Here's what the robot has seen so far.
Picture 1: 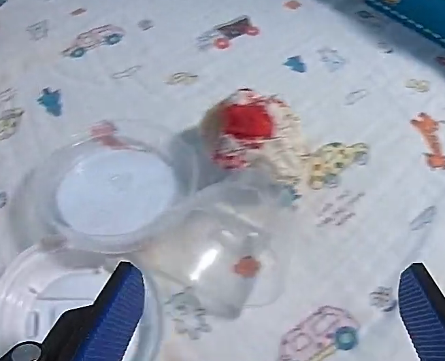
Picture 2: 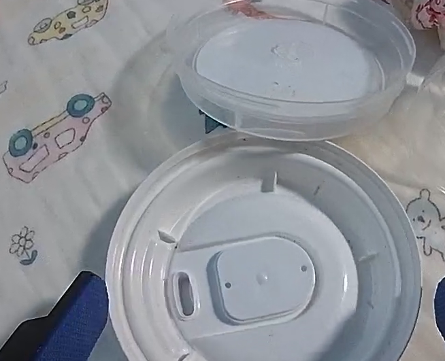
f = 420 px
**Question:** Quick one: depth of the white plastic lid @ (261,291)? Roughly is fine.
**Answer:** 5 inches.

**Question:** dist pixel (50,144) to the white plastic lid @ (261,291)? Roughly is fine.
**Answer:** 4 inches.

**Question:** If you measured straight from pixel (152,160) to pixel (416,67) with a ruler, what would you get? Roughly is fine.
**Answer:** 5 inches.

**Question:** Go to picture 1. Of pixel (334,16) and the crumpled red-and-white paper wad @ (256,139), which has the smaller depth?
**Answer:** The crumpled red-and-white paper wad @ (256,139).

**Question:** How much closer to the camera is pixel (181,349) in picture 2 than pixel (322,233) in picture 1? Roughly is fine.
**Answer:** 4 inches.

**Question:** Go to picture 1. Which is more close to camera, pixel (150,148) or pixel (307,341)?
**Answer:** Pixel (307,341).

